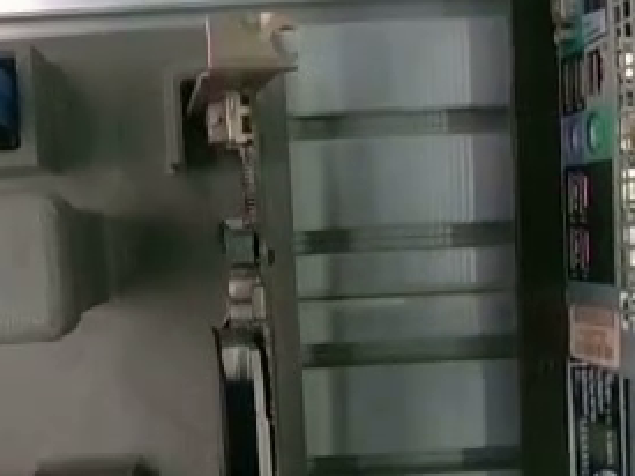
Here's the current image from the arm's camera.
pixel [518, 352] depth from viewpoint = 314 mm
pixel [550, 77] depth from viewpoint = 309 mm
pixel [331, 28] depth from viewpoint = 321 mm
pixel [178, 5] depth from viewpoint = 317 mm
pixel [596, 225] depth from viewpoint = 285 mm
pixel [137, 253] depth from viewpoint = 309 mm
